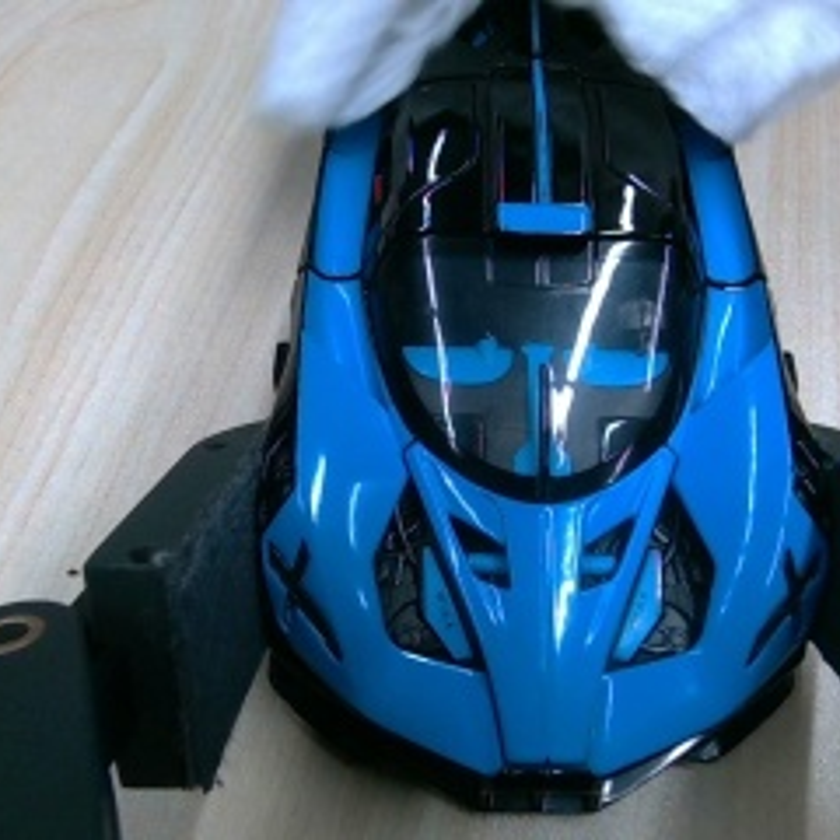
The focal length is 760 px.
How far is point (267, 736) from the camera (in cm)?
9.7
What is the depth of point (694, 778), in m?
0.096
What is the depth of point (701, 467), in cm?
8.0
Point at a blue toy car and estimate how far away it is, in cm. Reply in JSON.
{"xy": [544, 547], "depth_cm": 7.6}
